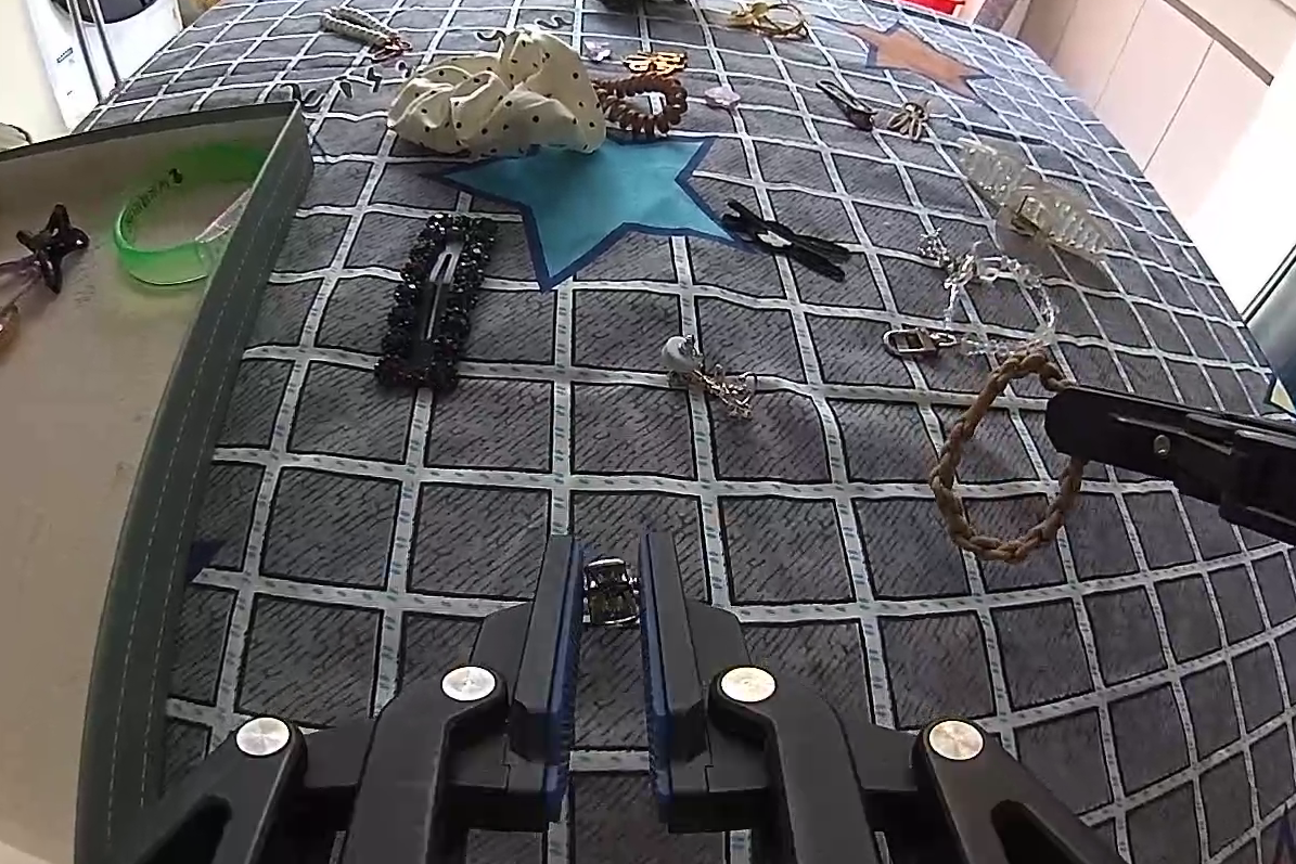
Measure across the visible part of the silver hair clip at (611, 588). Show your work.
Real size ≈ 1.5 cm
Endpoints: (611, 557), (611, 627)
Size in pixels = 627 − 557 = 70 px
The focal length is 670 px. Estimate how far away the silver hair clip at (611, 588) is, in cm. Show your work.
Depth = focal length × real size / size in pixels = 670 × 1.5 / 70 = 14.4 cm
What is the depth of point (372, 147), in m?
0.281
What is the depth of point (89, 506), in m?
0.159
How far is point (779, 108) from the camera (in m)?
0.341
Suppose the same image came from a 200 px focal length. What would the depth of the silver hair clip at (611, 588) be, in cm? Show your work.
Depth = focal length × real size / size in pixels = 200 × 1.5 / 70 = 4.3 cm
